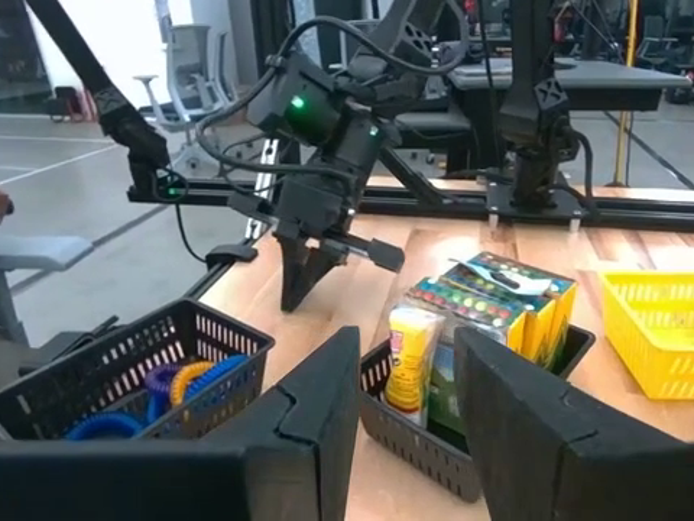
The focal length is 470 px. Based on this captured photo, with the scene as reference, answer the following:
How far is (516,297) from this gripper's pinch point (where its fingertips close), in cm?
20.0

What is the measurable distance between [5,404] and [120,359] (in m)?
0.07

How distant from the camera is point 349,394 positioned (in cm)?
8.2

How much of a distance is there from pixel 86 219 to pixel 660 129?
185.67 inches

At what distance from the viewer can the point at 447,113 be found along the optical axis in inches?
41.15

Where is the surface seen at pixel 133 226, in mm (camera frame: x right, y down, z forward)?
(-1273, -203, 2859)

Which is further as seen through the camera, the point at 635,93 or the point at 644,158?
the point at 644,158

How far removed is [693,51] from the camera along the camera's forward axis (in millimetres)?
4238

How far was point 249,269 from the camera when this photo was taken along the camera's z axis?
561mm

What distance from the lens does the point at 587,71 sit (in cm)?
117.1

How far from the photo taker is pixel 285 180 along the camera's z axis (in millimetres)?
427

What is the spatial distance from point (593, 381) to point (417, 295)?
0.583 ft

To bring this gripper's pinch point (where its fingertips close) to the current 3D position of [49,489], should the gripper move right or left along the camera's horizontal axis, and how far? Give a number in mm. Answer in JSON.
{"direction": "left", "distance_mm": 38}

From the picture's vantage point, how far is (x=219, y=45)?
438.0 centimetres

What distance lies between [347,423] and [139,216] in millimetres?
3201

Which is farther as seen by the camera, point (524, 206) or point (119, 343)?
point (524, 206)

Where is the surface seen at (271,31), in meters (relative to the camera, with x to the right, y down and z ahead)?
(-0.101, -0.307, 0.633)

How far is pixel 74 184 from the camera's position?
358.2 centimetres

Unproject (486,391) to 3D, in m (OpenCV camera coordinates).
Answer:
(0.026, 0.024, 0.084)

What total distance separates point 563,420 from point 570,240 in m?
0.59

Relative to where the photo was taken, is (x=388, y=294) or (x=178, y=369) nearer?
(x=178, y=369)

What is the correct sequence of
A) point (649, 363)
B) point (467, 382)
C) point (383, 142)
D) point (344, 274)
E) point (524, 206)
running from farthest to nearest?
point (524, 206), point (344, 274), point (383, 142), point (649, 363), point (467, 382)

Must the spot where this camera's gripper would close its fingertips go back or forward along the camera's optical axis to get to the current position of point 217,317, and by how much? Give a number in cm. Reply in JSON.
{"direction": "forward", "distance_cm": 26.8}

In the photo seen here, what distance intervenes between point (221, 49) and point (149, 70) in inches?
26.12

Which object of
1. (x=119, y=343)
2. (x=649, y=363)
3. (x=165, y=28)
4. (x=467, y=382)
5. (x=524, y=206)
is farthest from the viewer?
(x=165, y=28)

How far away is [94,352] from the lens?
0.35m

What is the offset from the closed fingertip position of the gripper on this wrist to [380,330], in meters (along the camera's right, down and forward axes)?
(0.017, 0.046, 0.328)
